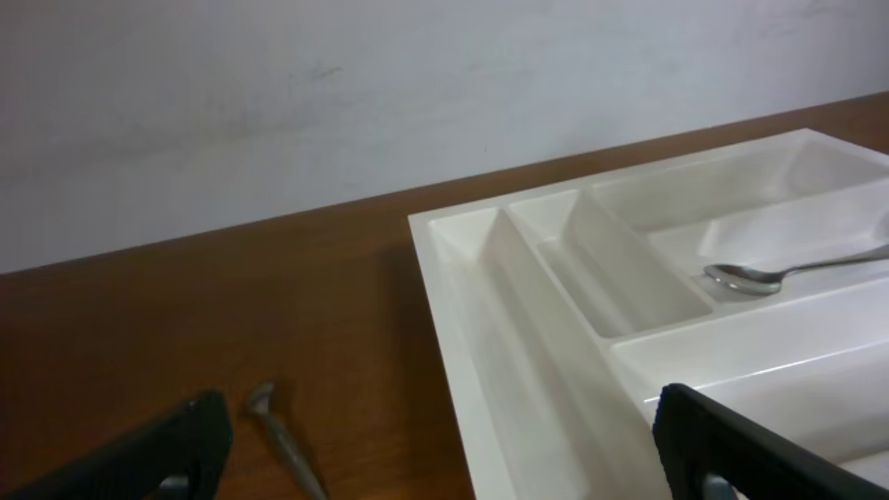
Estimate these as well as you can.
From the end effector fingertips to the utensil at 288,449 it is 24 cm.
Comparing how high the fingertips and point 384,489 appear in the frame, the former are higher.
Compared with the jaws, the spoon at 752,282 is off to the right.
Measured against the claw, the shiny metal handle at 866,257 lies right.
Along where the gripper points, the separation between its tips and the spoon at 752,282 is 24 cm.
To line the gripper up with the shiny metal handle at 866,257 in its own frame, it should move 35 cm right and 9 cm down.
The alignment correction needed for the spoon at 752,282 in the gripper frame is 24 cm right and 11 cm down.
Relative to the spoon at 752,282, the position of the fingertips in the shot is lower.
